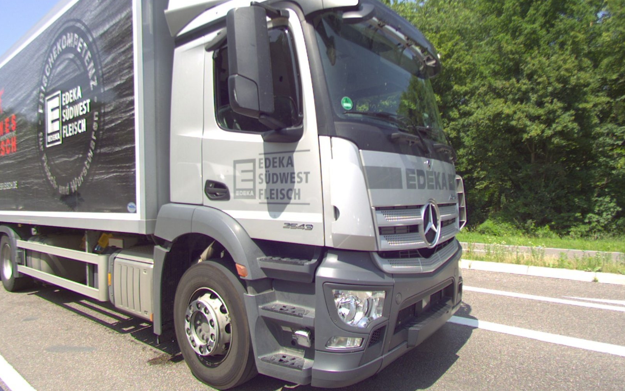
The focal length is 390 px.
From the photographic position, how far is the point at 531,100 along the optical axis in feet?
65.0

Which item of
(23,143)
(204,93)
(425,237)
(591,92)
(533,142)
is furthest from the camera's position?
(533,142)

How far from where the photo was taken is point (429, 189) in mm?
2869

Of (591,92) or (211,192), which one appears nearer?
(211,192)

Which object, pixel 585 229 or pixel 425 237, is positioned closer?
pixel 425 237

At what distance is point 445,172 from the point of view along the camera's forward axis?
3145mm

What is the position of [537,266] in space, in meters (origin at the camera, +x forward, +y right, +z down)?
(7.31, 4.13, 1.27)

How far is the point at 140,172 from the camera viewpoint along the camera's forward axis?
3384 mm

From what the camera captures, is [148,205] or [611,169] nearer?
[148,205]

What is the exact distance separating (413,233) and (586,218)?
22201 millimetres

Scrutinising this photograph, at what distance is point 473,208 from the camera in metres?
3.80

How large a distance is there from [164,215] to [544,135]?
20.1m

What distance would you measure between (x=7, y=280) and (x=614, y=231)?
2589cm

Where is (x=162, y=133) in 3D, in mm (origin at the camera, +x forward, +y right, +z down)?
(3449, -1357, -543)

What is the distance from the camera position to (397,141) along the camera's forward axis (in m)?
2.59

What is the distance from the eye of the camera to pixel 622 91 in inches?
891

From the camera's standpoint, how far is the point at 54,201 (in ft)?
15.7

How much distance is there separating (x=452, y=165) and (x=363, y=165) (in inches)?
52.5

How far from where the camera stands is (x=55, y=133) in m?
4.54

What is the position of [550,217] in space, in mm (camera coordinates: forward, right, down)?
(20688, 12343, 1119)

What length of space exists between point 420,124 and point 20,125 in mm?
5630

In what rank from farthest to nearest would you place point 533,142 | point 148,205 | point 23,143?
point 533,142
point 23,143
point 148,205

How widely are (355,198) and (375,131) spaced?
0.42m
